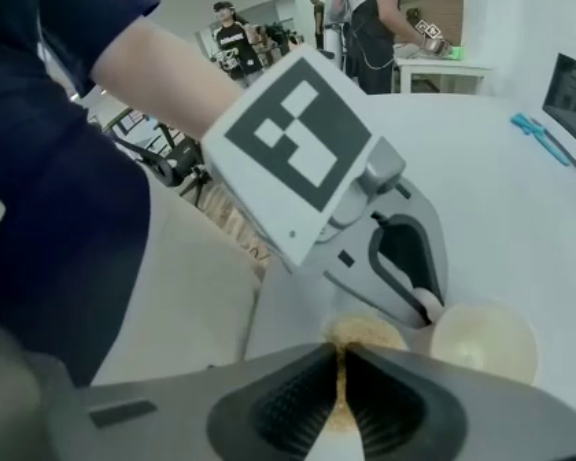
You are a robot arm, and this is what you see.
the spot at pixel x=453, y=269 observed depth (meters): 0.198
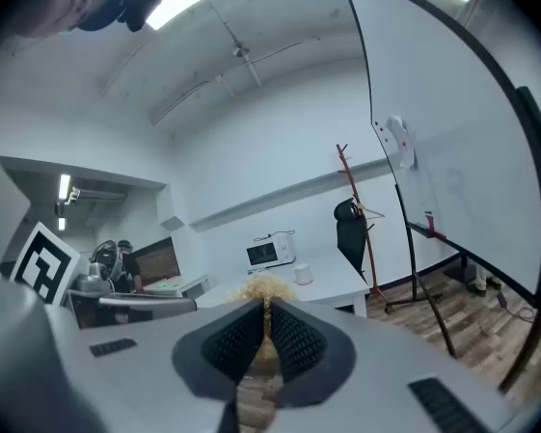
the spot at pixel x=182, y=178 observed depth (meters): 2.027
